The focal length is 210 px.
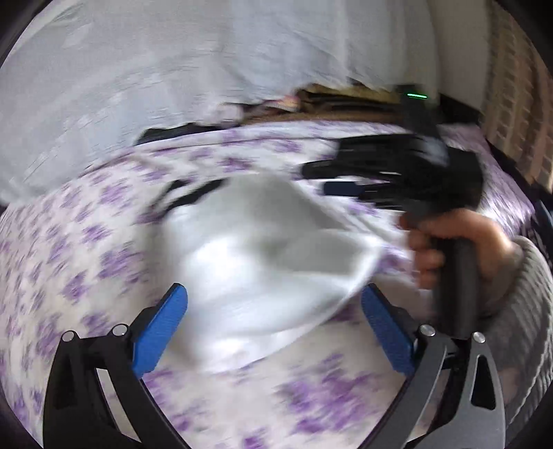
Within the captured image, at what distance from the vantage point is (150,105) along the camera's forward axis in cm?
41.9

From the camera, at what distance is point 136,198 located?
1.025 feet

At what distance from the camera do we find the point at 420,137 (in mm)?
101

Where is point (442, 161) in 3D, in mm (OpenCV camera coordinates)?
(102, -40, 94)

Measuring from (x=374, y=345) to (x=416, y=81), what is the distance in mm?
786

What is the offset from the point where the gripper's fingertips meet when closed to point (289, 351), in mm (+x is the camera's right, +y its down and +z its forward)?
(13, 62, 16)

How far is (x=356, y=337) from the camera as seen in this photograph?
0.15 metres

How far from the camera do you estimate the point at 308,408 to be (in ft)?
0.36

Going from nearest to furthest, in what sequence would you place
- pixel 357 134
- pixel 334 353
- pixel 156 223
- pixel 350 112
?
pixel 334 353
pixel 156 223
pixel 357 134
pixel 350 112

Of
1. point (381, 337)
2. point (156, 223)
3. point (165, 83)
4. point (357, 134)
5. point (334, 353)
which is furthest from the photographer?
point (165, 83)

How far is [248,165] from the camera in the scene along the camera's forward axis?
334 millimetres

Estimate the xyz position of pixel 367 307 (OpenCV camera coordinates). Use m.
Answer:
(0.048, 0.041, 0.097)

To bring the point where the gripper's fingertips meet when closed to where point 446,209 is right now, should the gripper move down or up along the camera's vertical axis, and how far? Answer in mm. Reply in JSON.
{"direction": "up", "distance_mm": 46}

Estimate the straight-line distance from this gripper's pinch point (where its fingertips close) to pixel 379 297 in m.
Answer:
0.07

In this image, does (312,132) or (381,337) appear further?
(312,132)

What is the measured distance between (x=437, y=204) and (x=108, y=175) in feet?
1.75

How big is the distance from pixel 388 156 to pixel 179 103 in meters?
0.53

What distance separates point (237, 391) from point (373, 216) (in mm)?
249

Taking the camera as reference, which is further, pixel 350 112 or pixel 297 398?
pixel 350 112

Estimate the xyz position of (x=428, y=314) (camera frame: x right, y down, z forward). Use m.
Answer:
(0.149, 0.084, 0.153)

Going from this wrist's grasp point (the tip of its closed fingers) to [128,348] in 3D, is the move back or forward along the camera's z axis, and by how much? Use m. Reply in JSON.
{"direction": "back", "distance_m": 0.074}

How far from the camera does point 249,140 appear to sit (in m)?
0.38

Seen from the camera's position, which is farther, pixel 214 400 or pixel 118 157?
pixel 118 157

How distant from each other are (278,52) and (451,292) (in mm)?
552

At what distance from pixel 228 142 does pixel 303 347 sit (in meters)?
0.36

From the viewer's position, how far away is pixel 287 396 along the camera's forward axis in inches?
4.71

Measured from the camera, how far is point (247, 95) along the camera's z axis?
17.85 inches
